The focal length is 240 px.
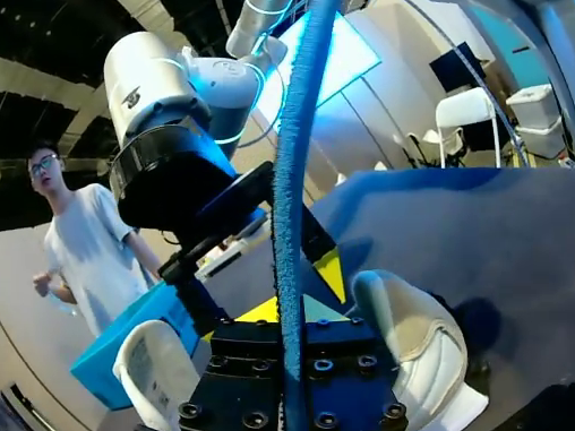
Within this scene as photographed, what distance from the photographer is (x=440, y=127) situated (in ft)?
3.448

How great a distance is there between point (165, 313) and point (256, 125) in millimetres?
2061

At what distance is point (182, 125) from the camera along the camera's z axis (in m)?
0.160

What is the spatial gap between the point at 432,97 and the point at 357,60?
43.76 inches

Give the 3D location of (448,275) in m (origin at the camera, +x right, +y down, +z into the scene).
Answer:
(0.166, 0.064, 0.202)

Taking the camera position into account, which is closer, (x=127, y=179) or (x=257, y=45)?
(x=127, y=179)

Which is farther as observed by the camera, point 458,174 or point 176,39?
point 176,39

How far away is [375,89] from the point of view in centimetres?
194.3

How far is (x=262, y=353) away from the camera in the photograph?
70 mm

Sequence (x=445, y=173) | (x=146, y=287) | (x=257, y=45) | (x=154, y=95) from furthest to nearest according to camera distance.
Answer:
1. (x=146, y=287)
2. (x=257, y=45)
3. (x=445, y=173)
4. (x=154, y=95)

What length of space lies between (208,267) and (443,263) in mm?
1757

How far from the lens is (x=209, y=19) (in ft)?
9.251

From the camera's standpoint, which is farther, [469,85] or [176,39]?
[176,39]

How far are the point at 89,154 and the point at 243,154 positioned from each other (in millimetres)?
3896

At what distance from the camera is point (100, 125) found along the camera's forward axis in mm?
3310

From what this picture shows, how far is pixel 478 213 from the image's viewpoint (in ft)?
0.775

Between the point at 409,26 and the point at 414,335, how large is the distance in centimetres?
291.8

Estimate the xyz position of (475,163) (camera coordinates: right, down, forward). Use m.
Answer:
(1.790, -0.474, 1.717)

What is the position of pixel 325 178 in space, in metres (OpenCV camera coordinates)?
(0.348, -0.342, 2.163)

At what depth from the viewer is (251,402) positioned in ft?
0.165

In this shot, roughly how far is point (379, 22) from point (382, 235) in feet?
8.439

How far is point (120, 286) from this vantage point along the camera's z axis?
28.06 inches

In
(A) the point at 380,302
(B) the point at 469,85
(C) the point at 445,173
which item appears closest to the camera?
(A) the point at 380,302
